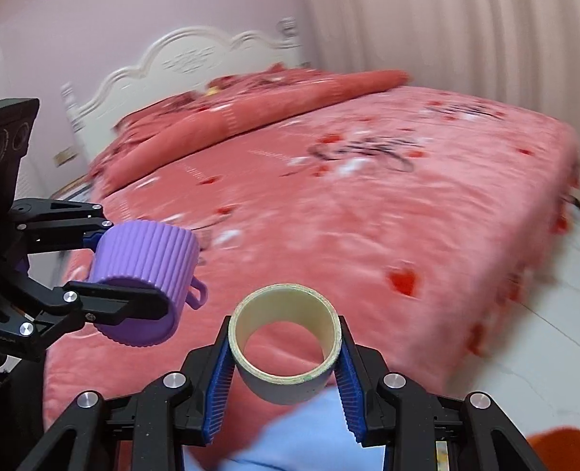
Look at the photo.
Operator: So how far away from us is the spot at pixel 311,195 in this picture?
Robot: 0.54 m
Operator: Please tell me the depth of the pink bed at 329,194 as seen from the camera.
Robot: 0.53 m
Operator: From where this photo was taken, how far away is the cream tape-roll core at 284,343?
Robot: 0.29 m
